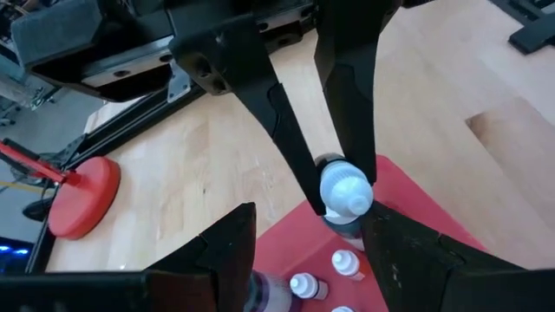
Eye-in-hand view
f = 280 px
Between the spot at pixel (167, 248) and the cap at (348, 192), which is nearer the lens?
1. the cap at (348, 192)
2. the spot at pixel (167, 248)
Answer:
1
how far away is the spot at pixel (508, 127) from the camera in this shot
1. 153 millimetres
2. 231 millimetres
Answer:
2
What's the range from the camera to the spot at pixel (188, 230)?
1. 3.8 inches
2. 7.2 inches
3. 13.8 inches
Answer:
3
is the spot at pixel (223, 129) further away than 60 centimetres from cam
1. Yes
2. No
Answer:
2
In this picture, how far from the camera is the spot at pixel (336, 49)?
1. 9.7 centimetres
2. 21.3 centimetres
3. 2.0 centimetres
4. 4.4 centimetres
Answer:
1
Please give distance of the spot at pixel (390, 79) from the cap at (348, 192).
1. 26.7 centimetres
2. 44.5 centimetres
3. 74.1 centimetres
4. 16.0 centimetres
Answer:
1
